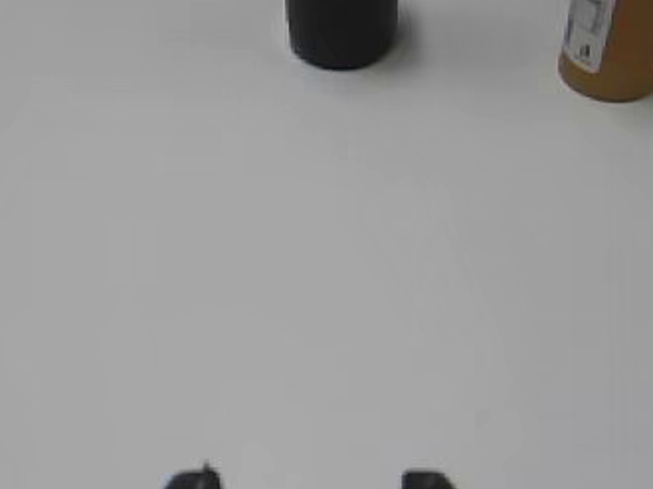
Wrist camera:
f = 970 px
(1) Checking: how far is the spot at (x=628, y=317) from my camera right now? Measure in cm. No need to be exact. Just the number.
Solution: 41
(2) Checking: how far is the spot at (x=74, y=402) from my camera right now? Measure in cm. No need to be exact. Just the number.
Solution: 40
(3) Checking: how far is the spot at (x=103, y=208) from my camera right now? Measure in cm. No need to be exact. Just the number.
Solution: 47
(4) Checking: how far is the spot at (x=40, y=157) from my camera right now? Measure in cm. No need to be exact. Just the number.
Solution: 50
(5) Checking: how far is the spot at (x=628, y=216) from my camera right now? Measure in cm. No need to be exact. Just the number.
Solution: 45
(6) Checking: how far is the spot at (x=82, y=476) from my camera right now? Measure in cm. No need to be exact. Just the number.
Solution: 37
